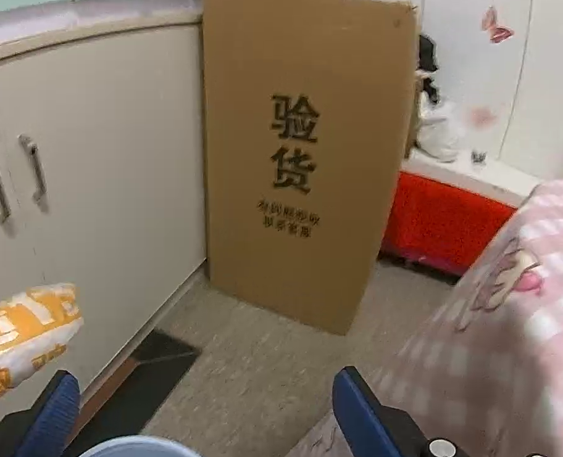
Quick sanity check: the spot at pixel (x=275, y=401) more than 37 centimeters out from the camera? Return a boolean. True
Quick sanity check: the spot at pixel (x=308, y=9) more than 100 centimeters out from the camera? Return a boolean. False
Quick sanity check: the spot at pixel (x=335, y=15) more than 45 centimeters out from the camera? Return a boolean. True
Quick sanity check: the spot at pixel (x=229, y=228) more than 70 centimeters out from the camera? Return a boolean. True
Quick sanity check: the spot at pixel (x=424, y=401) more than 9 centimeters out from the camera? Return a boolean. True
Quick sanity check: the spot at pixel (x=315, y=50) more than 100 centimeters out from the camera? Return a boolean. False
